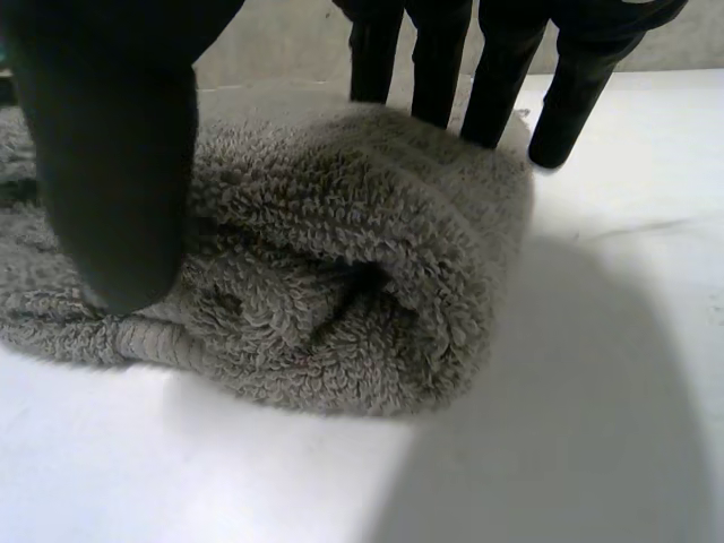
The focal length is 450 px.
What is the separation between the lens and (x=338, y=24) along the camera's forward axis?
70.9 centimetres

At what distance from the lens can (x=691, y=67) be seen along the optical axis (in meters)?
0.53

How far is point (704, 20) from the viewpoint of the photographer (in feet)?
1.67

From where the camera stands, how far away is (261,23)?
30.37 inches

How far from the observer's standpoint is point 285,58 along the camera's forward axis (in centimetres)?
78.2

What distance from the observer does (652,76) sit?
0.49 metres

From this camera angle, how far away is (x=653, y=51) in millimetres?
542
